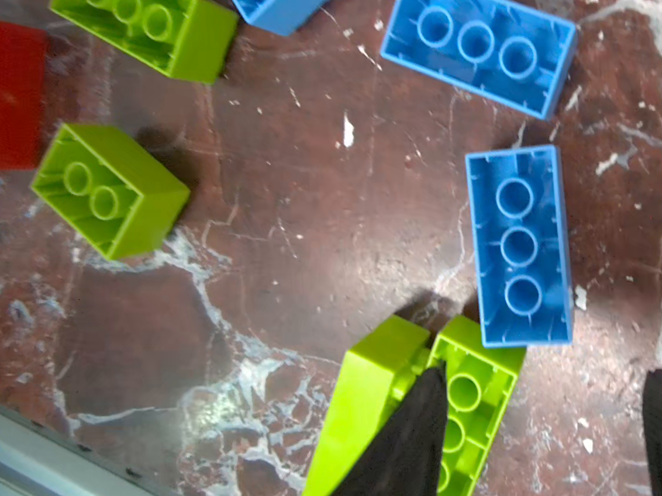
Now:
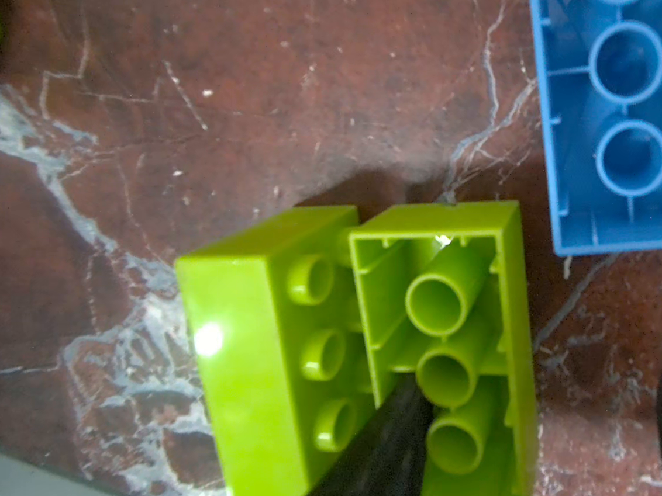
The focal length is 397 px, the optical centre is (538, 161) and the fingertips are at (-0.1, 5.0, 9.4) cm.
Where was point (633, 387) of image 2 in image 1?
[546, 437]
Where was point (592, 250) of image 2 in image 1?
[502, 345]
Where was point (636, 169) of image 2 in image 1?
[528, 300]
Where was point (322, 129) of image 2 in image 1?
[363, 261]
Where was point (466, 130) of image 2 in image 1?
[446, 265]
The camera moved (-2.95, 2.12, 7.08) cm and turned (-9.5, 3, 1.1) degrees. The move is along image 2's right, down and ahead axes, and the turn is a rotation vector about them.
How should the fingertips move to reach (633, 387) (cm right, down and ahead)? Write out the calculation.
Match in image 1: (546, 437)
Lens distortion: small
With the camera's turn undone = (546, 437) rotated by (9.5, -3, -1.1) degrees = (530, 349)
Disparity in x = 530 - 633 = -103 px
Pixels from centre = 530 - 538 = -8 px
Depth = (focal length · move right - pixels from centre · move ahead) / disparity = (397 · (-2.95) - (-8) · 7.08) / (-103) = (-1171.15 - (-56.64)) / (-103) = -1114.51 / (-103) = 10.8 cm
Right of the camera ≈ 2.6 cm
Down from the camera ≈ 5.8 cm
Offset = (right, down, depth) - fingertips = (2.6, 5.8, 10.8) - (-0.1, 5.0, 9.4) = (2.7, 0.8, 1.4) cm
Would the fingertips close on that exact spot? maybe
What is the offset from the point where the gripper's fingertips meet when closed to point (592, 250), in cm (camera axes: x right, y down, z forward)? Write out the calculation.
Match in image 1: (502, 345)
Lens distortion: small
With the camera's turn undone = (502, 345) rotated by (9.5, -3, -1.1) degrees = (486, 272)
Disparity in x = 486 - 592 = -106 px
Pixels from centre = 486 - 538 = -52 px
Depth = (focal length · move right - pixels from centre · move ahead) / disparity = (397 · (-2.95) - (-52) · 7.08) / (-106) = (-1171.15 - (-368.16)) / (-106) = -802.99 / (-106) = 7.6 cm
Right of the camera = (x - centre x) · depth / focal length = (592 - 538) · 7.6 / 397 = 1.0 cm
Down from the camera = (y - centre y) · depth / focal length = (250 - 161) · 7.6 / 397 = 1.7 cm
Offset = (right, down, depth) - fingertips = (1.0, 1.7, 7.6) - (-0.1, 5.0, 9.4) = (1.1, -3.3, -1.8) cm
Would the fingertips close on that exact spot? no
